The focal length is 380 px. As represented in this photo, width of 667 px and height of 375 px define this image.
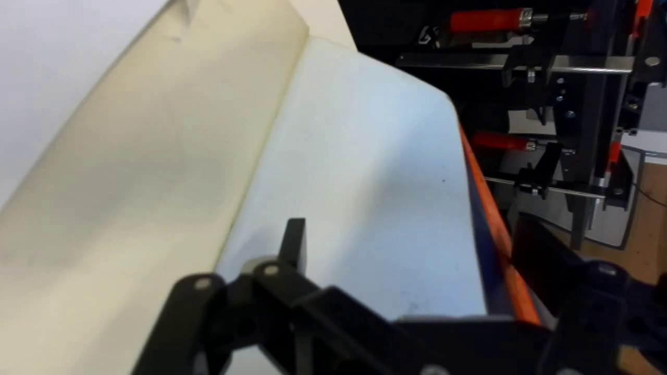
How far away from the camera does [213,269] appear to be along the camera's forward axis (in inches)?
6.66

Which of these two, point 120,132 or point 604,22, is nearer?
point 120,132

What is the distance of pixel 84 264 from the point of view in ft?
0.405

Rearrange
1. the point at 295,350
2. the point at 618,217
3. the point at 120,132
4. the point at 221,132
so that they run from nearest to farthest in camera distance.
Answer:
the point at 295,350 → the point at 120,132 → the point at 221,132 → the point at 618,217

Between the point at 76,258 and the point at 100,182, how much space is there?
25 millimetres

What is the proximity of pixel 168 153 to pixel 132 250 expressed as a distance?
0.037 meters

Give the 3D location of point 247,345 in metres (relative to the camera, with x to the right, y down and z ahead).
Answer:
(-0.027, 0.047, 0.116)

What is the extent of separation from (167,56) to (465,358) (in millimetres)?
129

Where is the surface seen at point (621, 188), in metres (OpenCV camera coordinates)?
(0.349, 0.000, 0.468)

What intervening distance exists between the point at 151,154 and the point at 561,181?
0.519m

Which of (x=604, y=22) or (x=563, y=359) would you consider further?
(x=604, y=22)

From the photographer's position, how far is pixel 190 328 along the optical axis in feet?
0.295

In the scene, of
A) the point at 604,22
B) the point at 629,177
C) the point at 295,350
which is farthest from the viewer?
the point at 629,177

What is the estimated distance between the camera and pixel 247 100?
16.9 cm

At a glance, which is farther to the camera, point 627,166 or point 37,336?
point 627,166

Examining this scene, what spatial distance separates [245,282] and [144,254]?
0.049 meters

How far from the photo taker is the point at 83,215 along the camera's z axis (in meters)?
0.120

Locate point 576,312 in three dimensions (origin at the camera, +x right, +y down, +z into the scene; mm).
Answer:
(56, 29, 89)

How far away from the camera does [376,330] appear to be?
0.083 metres

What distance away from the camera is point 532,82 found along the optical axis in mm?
372

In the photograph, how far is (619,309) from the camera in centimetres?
9.0

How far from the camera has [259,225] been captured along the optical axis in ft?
0.578
